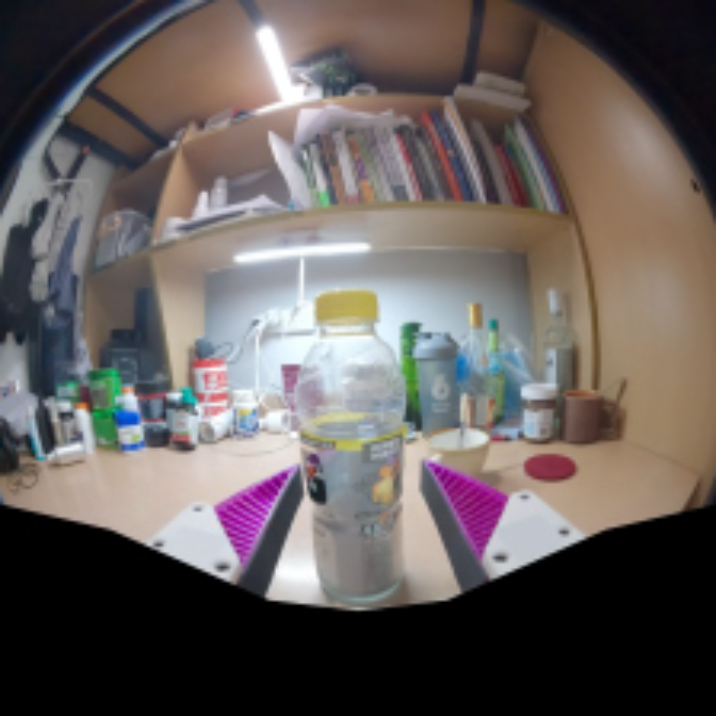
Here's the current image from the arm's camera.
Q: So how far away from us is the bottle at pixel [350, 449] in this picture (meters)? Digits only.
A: 0.145
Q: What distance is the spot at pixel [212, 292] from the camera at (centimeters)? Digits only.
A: 88.9
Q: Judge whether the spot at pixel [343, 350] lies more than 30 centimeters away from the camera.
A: no
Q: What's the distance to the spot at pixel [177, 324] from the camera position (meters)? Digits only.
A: 0.643
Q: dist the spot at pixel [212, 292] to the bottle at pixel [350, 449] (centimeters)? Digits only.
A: 95.3
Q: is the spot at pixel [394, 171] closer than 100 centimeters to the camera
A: yes
